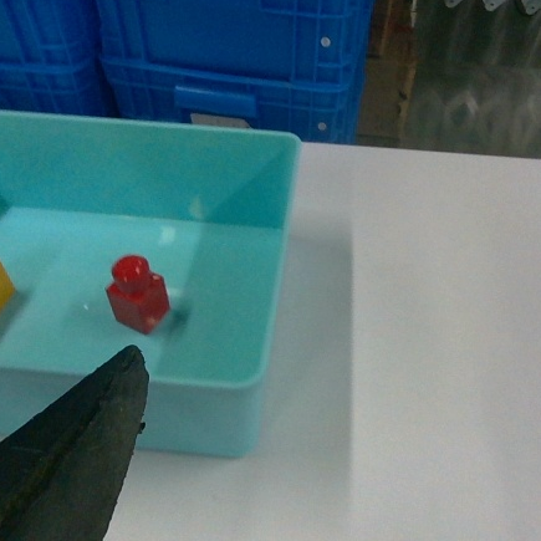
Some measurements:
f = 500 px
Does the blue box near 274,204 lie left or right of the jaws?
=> left
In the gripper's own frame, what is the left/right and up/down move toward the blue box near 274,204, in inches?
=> left: 2 inches, down: 5 inches
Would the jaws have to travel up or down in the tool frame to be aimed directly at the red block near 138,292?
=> down
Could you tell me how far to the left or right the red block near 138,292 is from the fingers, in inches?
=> left: 5 inches
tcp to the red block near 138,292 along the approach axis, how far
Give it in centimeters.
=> 22 centimeters
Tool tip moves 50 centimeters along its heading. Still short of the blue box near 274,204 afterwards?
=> no
